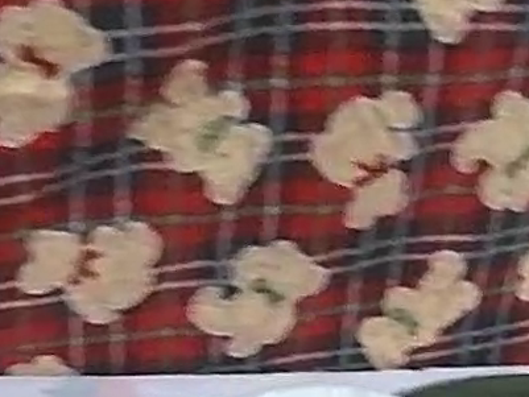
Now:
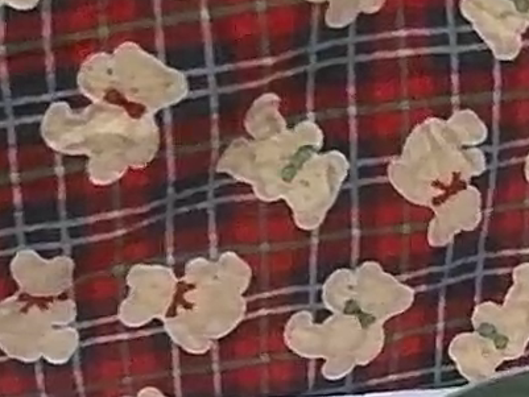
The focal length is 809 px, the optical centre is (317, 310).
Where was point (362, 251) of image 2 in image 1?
[276, 228]
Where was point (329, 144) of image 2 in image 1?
[251, 116]
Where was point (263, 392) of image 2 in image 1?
[164, 366]
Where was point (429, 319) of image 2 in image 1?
[340, 301]
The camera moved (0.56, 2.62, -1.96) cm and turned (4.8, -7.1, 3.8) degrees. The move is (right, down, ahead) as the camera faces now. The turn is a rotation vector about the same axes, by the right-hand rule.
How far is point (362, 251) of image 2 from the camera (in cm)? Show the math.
Match in image 1: (276, 228)
Lens distortion: small
Without the rotation = (276, 228) rotated by (-4.8, 7.1, -3.8) degrees = (373, 296)
Parallax in y = 296 − 251 = 45 px
Pixels from centre = 296 − 310 = -14 px
Depth = (focal length × move down − pixels from centre × move ahead) ÷ parallax = (809 × 2.62 − (-14) × (-1.96)) ÷ 45 = (2119.58 − 27.44) ÷ 45 = 2092.14 ÷ 45 = 46.5 cm
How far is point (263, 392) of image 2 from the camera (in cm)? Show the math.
Match in image 1: (164, 366)
Lens distortion: small
Without the rotation = (164, 366) rotated by (-4.8, 7.1, -3.8) degrees = (271, 440)
Parallax in y = 440 − 392 = 48 px
Pixels from centre = 440 − 310 = 130 px
Depth = (focal length × move down − pixels from centre × move ahead) ÷ parallax = (809 × 2.62 − 130 × (-1.96)) ÷ 48 = (2119.58 − (-254.8)) ÷ 48 = 2374.38 ÷ 48 = 49.5 cm
